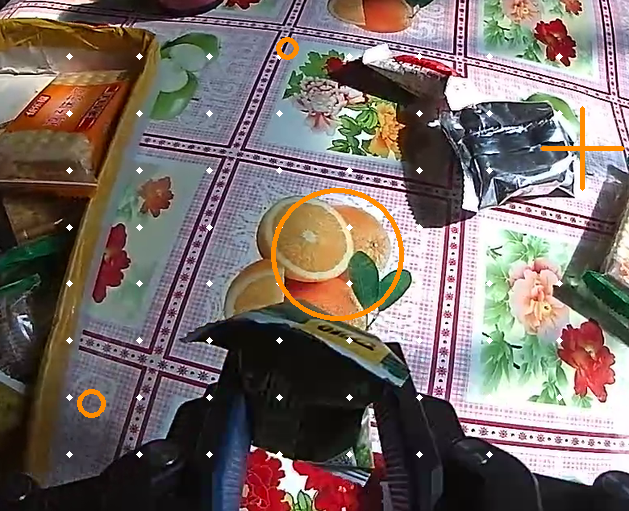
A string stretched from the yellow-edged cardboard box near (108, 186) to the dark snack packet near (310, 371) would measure seven inches.
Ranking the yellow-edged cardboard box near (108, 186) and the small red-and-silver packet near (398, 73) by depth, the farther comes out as the small red-and-silver packet.
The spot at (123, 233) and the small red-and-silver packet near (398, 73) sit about seven inches from each other.
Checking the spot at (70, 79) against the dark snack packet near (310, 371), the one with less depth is the dark snack packet near (310, 371).
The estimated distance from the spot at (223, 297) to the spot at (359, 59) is seven inches.
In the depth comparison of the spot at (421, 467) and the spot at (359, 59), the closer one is the spot at (421, 467).
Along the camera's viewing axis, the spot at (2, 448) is six inches out.
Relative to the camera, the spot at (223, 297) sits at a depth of nine inches.
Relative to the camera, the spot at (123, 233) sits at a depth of ten inches.
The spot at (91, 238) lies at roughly eight inches from the camera.
